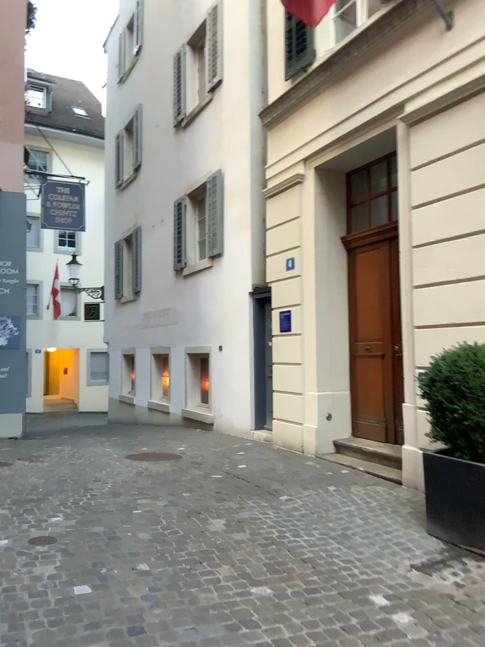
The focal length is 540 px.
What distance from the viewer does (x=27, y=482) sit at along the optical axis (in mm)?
4969

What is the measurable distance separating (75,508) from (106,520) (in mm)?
399

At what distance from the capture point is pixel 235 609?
2730 millimetres

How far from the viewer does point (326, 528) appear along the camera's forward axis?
4031mm

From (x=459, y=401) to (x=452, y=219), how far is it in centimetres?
177

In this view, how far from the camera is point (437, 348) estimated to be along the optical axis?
4.82 meters

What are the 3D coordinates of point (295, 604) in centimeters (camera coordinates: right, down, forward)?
(28, 151, 283)

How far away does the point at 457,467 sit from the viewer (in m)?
3.67

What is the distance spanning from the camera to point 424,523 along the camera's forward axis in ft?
13.6

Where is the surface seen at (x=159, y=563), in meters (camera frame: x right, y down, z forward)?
(-0.49, 1.48, 3.23)

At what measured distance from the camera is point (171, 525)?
155 inches

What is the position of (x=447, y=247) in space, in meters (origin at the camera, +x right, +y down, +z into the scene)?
(1.82, -0.61, 4.76)

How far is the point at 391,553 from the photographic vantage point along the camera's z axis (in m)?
3.59

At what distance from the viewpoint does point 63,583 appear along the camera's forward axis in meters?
2.88
